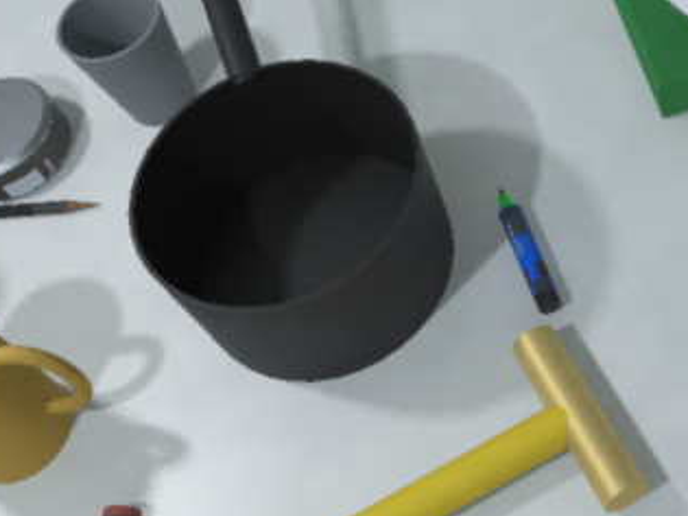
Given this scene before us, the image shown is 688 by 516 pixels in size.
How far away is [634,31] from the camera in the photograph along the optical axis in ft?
2.501

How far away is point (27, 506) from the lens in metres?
0.756

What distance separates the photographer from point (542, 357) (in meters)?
0.673

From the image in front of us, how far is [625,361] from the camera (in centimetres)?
68.4

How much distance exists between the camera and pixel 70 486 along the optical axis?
754 mm

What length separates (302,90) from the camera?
76.4 centimetres

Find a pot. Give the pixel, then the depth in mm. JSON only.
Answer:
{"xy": [287, 197], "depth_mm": 810}

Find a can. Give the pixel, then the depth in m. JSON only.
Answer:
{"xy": [1, 138], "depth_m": 0.864}

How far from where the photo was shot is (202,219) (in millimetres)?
797
